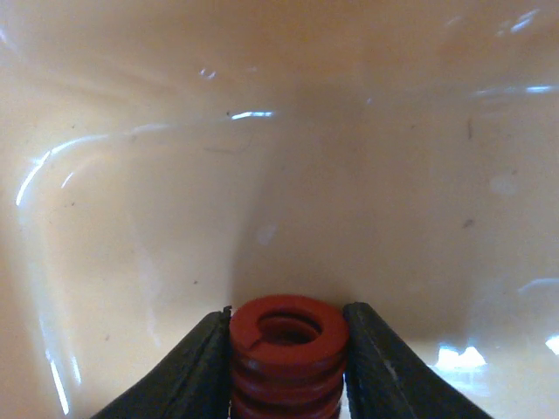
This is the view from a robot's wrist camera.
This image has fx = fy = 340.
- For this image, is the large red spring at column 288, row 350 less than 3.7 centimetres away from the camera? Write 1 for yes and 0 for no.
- 0
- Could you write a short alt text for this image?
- Black gripper fingers on either side of a ribbed red object above a glossy, pale surface.
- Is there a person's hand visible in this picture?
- No, there is no hand in view.
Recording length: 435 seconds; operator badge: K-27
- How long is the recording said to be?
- 435 seconds
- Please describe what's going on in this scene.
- Two dark gripper fingers at the bottom of the view have a ringed, dark red piece with a hole in its top between them. Behind it is a shiny, pale beige container with rounded corners, scattered dark specks and bright reflections.
